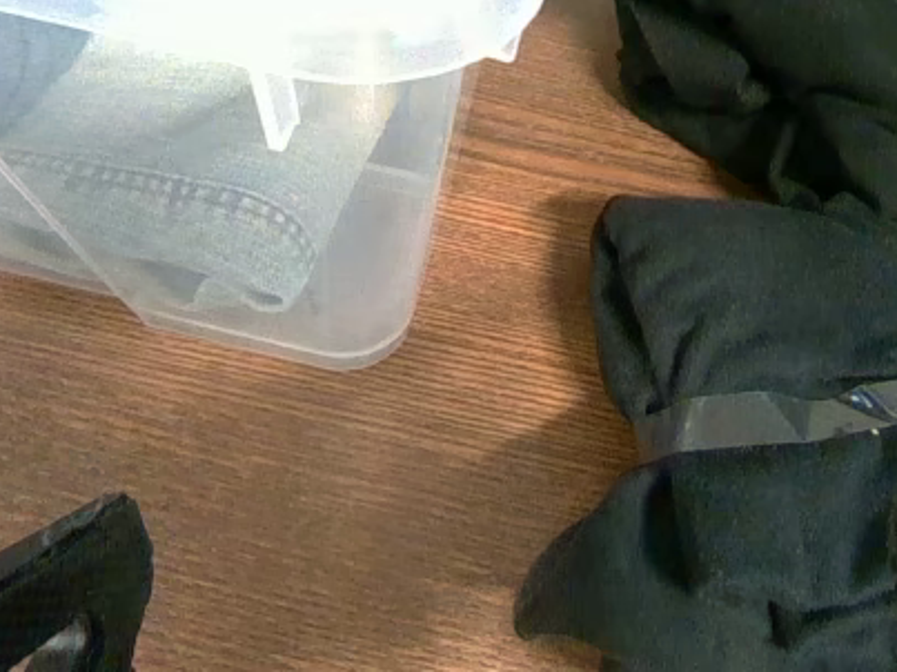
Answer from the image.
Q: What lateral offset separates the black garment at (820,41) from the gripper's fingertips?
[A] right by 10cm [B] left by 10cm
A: A
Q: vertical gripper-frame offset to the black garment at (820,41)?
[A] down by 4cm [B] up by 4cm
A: B
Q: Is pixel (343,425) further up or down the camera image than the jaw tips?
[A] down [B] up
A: B
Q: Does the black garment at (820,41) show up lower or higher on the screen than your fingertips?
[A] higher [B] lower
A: A
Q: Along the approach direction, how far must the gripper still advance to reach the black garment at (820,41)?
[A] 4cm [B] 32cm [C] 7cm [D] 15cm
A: D
